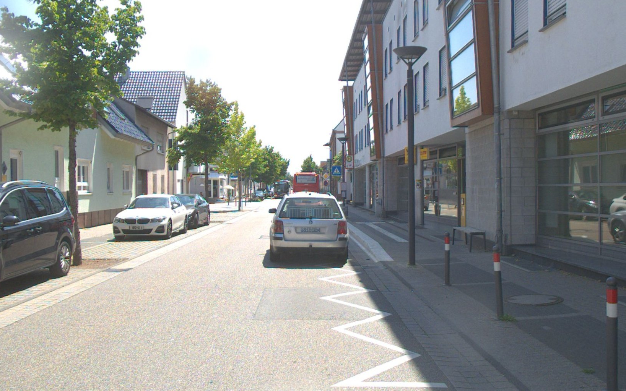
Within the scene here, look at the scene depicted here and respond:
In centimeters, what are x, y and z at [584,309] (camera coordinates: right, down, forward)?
(335, 134, 763)

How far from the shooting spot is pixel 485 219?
15108mm

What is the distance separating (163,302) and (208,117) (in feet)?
76.8

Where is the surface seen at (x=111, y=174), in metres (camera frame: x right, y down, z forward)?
(-9.95, -0.96, 30.49)

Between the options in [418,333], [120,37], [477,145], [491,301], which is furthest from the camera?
[477,145]

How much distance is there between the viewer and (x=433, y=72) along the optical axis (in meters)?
20.8

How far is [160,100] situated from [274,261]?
3837 cm

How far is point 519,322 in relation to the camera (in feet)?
23.5

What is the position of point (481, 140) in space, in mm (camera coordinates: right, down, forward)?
(4184, -1300, 15310)

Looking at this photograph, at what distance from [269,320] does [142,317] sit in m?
1.63

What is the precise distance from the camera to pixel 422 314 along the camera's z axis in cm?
793

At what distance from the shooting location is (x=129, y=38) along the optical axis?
1400cm

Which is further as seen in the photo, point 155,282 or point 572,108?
point 572,108

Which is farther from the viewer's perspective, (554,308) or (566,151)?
(566,151)

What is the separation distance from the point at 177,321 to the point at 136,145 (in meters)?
26.8

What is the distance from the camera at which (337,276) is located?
11.2 metres

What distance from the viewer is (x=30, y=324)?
751 cm

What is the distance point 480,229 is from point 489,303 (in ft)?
24.3

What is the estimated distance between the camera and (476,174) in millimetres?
15881

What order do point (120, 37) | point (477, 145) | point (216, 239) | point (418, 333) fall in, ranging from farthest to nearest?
point (216, 239), point (477, 145), point (120, 37), point (418, 333)

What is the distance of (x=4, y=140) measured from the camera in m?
18.9

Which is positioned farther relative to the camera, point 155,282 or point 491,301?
point 155,282

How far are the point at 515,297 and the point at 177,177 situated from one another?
4178 centimetres
